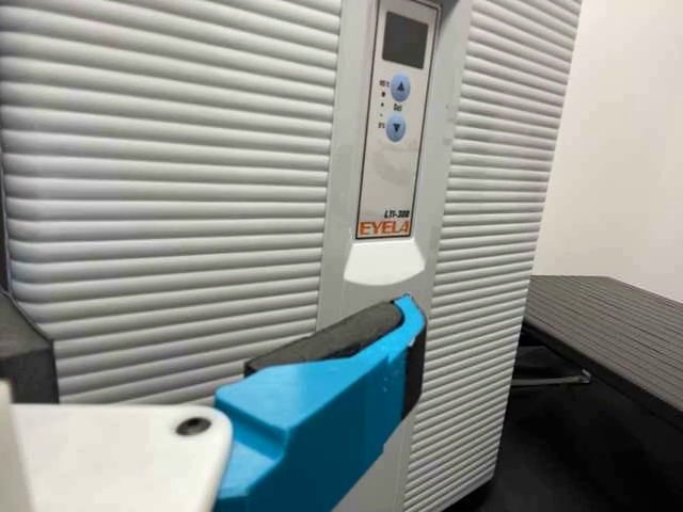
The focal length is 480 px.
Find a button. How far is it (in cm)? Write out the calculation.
Position in the image: (399, 82)
Edge pixels: (400, 74), (400, 100)
Span in the image = 100 - 74 = 26 px
Actual span ≈ 1.2 cm
Distance from the camera = focal length · actual span / span in the image = 480 · 1.2 / 26 = 22.2 cm
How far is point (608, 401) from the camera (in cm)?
53.9
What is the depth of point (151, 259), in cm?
17.4
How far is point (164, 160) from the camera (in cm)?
16.9
